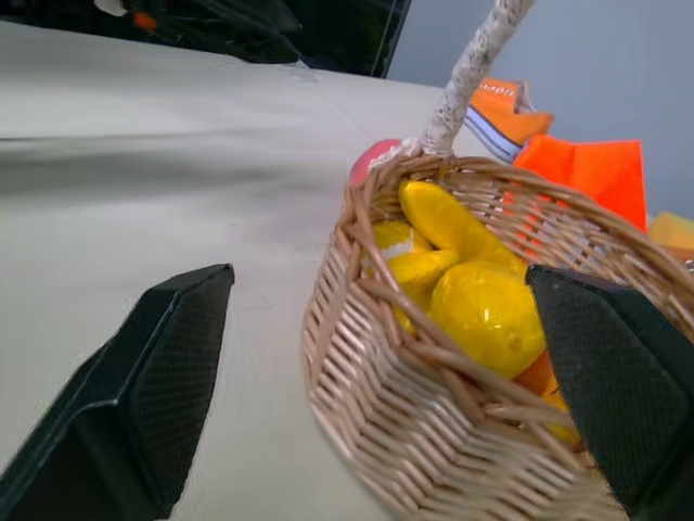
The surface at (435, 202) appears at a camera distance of 25.5 centimetres.
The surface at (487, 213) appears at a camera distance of 29.0 centimetres.
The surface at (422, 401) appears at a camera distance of 15.4 centimetres.
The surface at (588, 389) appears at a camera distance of 7.7 centimetres.
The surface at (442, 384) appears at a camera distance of 14.4 centimetres.
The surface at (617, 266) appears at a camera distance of 25.2 centimetres.
